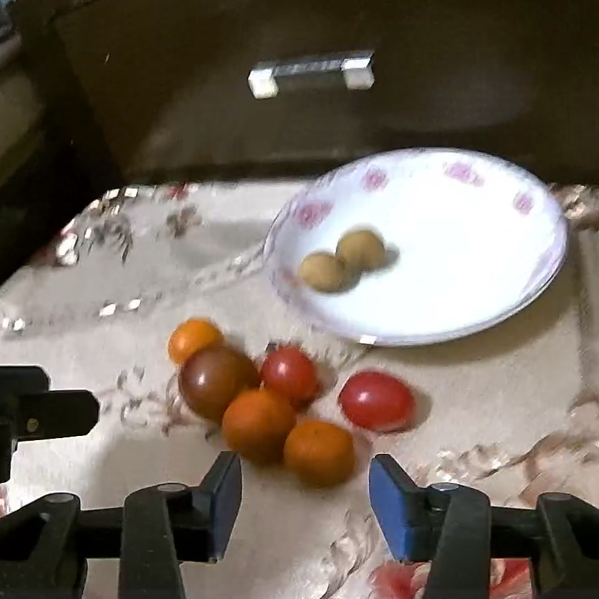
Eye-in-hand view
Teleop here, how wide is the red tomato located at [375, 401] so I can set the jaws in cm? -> Somewhere near 3.5 cm.
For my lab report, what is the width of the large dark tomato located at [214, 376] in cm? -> I'd say 3.8 cm.
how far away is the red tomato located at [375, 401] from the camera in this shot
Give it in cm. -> Depth: 23.3 cm.
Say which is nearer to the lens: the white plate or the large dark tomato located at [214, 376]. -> Going with the large dark tomato.
